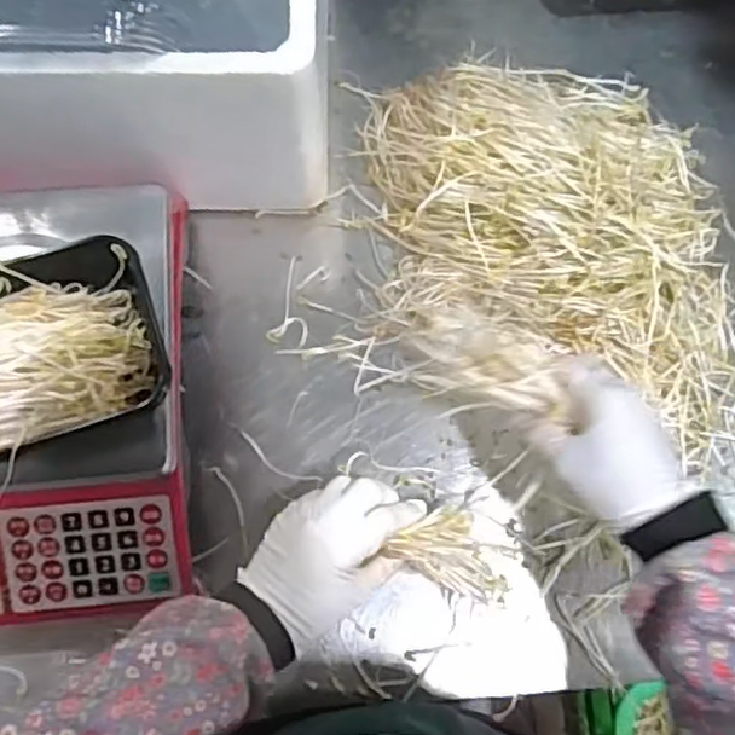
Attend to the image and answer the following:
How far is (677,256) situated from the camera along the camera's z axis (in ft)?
2.144

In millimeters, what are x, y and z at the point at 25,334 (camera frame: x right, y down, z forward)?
(-208, -21, 463)

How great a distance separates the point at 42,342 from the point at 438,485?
316 millimetres

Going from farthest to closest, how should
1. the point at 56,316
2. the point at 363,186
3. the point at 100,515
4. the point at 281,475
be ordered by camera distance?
the point at 363,186, the point at 281,475, the point at 100,515, the point at 56,316

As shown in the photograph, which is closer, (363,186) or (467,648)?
(467,648)

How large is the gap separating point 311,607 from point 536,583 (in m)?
0.206

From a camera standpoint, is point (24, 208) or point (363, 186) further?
point (363, 186)

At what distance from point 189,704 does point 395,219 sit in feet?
1.362

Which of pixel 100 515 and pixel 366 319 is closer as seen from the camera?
pixel 100 515

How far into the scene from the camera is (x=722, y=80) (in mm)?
724

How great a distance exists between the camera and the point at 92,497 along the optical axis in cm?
52.6

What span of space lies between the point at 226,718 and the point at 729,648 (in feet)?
0.911

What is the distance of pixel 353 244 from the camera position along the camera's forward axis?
2.187 feet

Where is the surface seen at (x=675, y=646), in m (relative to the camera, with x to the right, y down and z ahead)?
(0.166, 0.150, 0.403)

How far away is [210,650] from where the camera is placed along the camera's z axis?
44.4 cm

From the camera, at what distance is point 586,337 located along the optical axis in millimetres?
630

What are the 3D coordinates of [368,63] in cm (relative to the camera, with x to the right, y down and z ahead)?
(0.1, -29.7, 71.9)

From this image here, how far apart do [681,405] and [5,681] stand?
1.859 ft

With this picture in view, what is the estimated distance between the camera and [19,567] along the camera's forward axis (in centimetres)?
54.1

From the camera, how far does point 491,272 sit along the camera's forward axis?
62.9 centimetres

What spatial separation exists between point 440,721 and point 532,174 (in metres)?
0.435

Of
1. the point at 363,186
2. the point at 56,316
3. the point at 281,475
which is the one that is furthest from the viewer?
the point at 363,186

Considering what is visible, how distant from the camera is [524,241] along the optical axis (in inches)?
24.44
